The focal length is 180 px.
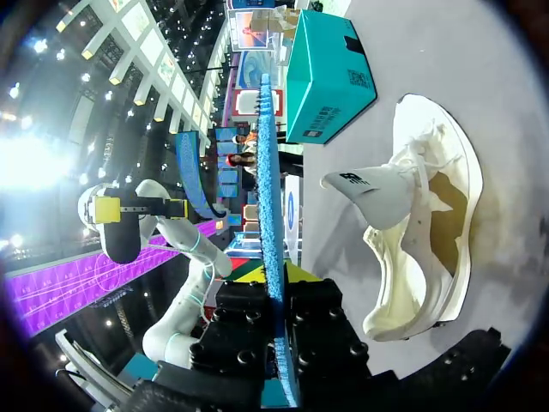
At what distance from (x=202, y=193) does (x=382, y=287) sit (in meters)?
7.808

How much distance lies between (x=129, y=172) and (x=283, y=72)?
21.961 feet

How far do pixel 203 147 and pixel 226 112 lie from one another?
190.8cm

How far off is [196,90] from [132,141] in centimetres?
417.3

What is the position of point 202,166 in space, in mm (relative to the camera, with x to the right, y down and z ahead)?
(-3270, -1298, 7248)

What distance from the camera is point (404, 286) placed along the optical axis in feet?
0.492

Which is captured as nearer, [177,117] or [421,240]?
[421,240]

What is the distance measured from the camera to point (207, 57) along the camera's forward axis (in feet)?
21.953

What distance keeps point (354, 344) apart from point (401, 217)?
4.07 inches

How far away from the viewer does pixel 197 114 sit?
7153mm

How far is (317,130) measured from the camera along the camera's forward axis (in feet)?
1.638

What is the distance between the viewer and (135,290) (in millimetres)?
4185

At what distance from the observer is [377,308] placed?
152mm

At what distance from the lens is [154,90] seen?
481.0 centimetres

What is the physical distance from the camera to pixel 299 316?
68 millimetres

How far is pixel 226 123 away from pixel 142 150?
12.731ft

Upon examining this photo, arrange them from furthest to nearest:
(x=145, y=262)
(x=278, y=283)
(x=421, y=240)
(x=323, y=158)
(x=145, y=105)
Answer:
(x=145, y=262), (x=145, y=105), (x=323, y=158), (x=421, y=240), (x=278, y=283)

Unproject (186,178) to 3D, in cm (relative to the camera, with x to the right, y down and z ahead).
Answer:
(-388.4, -77.6, 699.5)

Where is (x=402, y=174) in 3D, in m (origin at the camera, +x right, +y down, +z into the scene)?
(0.111, -0.020, 0.135)

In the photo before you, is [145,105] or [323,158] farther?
[145,105]

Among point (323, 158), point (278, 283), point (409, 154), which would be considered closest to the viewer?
point (278, 283)

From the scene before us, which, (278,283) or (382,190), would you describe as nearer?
(278,283)

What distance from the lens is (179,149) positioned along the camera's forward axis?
6.657 meters
